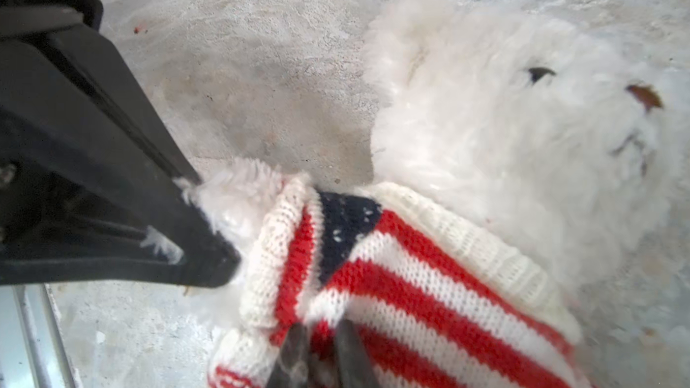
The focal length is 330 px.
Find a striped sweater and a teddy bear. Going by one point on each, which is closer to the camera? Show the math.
Striped sweater: at (467, 328), depth ≈ 9.5 cm
Teddy bear: at (523, 144), depth ≈ 11.6 cm
Compare the depths: 9.5 < 11.6
Closer: striped sweater
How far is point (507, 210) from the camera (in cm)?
11.2
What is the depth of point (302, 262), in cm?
9.7
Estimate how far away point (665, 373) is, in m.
0.154
